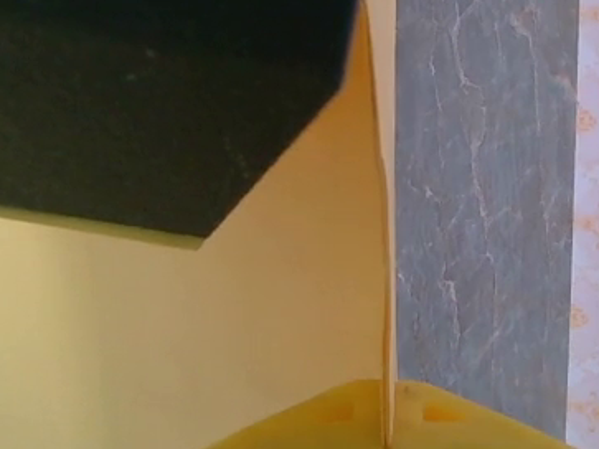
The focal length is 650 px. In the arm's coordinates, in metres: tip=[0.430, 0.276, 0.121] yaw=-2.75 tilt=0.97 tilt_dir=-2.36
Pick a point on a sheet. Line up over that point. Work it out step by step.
Sheet: at (155, 340)
Where the gripper would land: (74, 291)
Gap right in the image: about 0.014 m
Gap up in the image: about -0.014 m
Image right, in the arm's axes = (cos(yaw), sin(yaw)) = (cos(-2.75), sin(-2.75)) = (-0.924, -0.382)
Image up, in the arm's axes = (-sin(yaw), cos(yaw)) = (0.382, -0.924)
Move = gap right * image right + gap up * image up = 0.014 * (-0.924, -0.382) + (-0.014) * (0.382, -0.924) = (-0.018, 0.008) m
Goal = tip + move = (0.430, 0.276) + (-0.018, 0.008) = (0.412, 0.284) m
Distance to move = sqrt((-0.018)^2 + 0.008^2) = 0.01970 m
Lined up to begin with (within 0.02 m)? 0.01970 < 0.02, so yes
